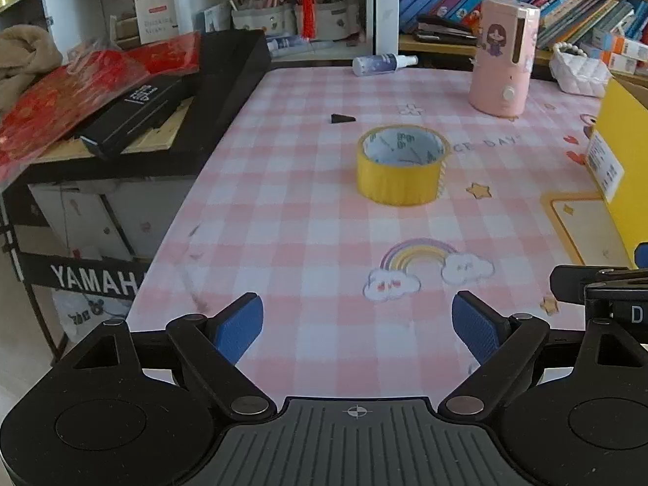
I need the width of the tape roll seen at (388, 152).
around 7.7 centimeters

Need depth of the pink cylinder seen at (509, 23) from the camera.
around 39.4 centimeters

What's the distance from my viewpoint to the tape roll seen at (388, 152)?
around 37.8 centimeters

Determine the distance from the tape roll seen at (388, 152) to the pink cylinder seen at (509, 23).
around 23.7 centimeters

